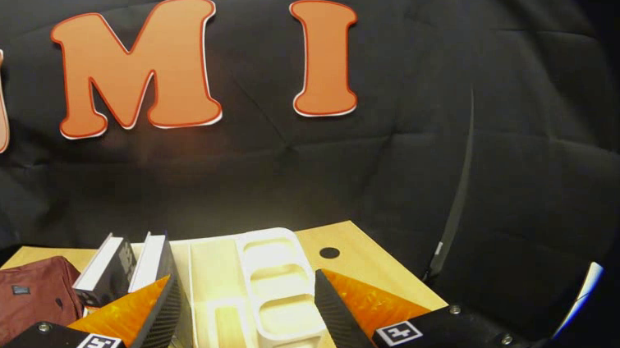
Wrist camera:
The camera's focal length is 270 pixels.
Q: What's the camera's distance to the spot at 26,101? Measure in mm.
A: That's 301 millimetres.
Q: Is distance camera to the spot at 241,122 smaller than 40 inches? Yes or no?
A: yes
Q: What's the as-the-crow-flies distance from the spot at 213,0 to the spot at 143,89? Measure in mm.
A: About 258 millimetres.
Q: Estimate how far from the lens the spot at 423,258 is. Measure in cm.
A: About 104.9 centimetres.
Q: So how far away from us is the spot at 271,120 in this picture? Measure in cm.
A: The camera is 56.3 centimetres from the spot at 271,120.
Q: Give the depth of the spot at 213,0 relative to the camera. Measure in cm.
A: 39.6 centimetres.
